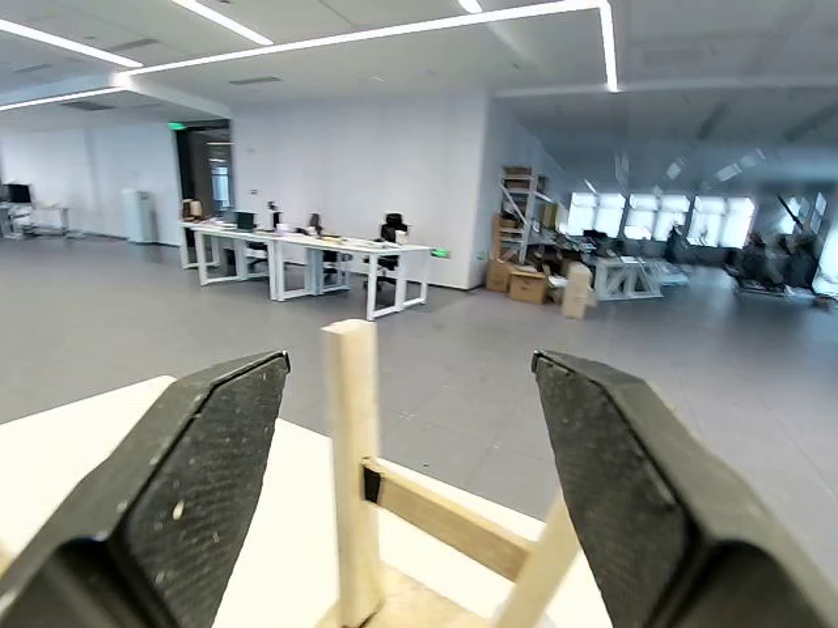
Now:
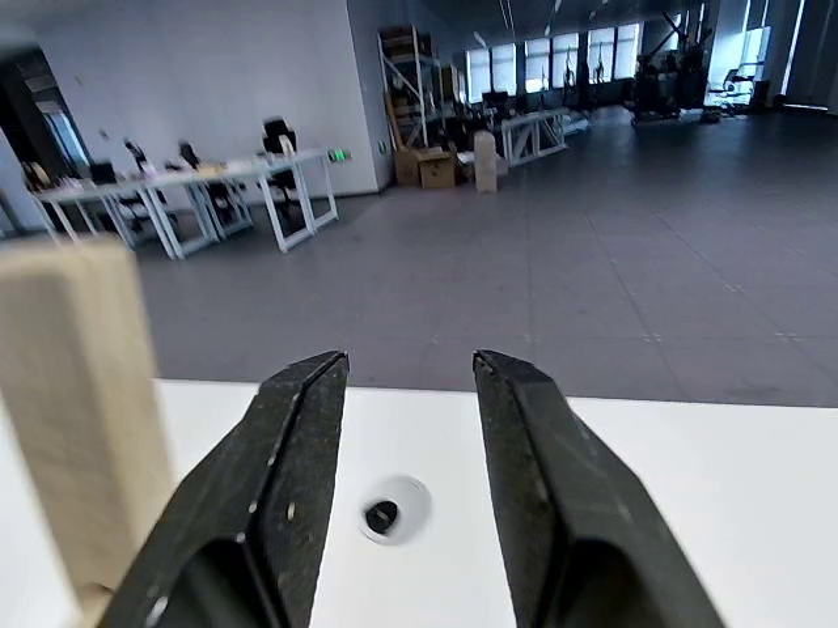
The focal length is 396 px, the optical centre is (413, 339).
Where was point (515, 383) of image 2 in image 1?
on the gripper
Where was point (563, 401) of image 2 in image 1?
on the gripper
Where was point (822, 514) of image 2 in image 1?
out of view
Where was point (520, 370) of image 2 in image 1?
on the gripper
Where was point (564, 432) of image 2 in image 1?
on the gripper
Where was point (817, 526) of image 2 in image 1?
out of view
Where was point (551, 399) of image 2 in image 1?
on the gripper
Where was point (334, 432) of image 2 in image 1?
on the gripper
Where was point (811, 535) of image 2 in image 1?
out of view
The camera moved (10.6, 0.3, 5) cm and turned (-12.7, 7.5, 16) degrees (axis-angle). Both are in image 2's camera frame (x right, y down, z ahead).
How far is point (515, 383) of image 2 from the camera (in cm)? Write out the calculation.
Same point in image 1: it moves with the camera, so can't triangulate
Estimated depth ≈ 7.2 cm
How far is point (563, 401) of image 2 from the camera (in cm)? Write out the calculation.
Same point in image 1: it moves with the camera, so can't triangulate
Estimated depth ≈ 6.8 cm
